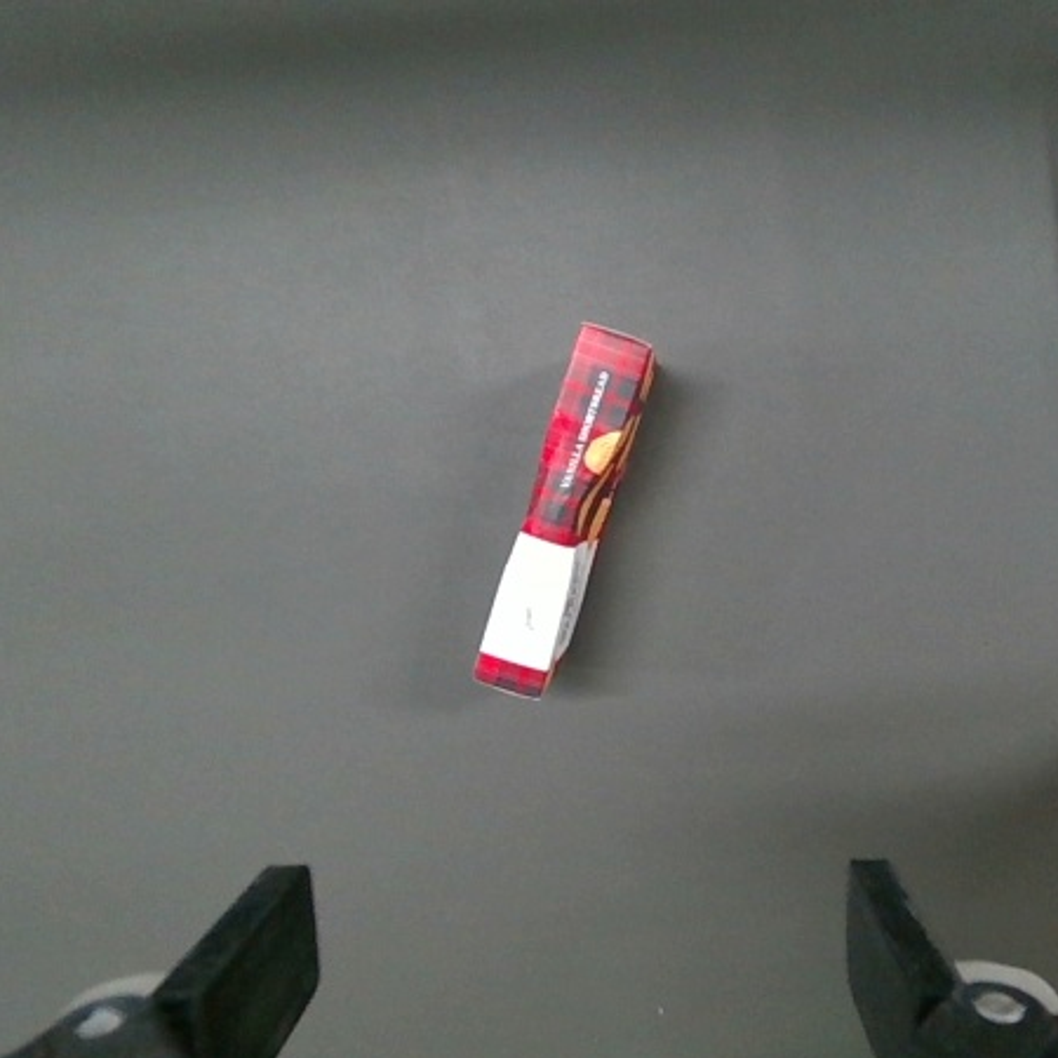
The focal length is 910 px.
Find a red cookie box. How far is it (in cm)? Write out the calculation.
Pixel: (565, 511)
Endpoints: (509, 693), (622, 334)
Size in the image = √((622 − 509)² + (693 − 334)²) = 376 px
Actual size ≈ 22.2 cm
Depth = focal length × actual size ÷ size in the image = 910 × 22.2 ÷ 376 = 53.7 cm
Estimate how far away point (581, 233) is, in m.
0.58
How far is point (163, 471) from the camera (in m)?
0.61
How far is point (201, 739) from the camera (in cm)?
63.3
